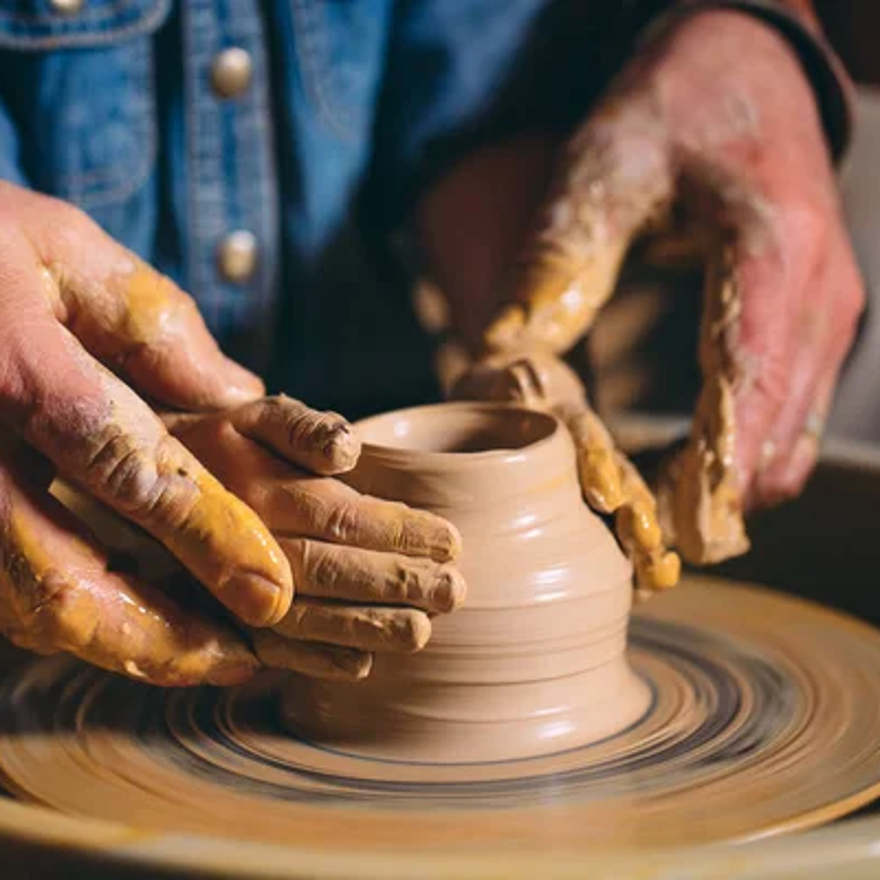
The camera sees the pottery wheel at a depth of 738mm.
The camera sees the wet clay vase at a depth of 750mm.
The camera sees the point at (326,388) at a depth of 1112mm.
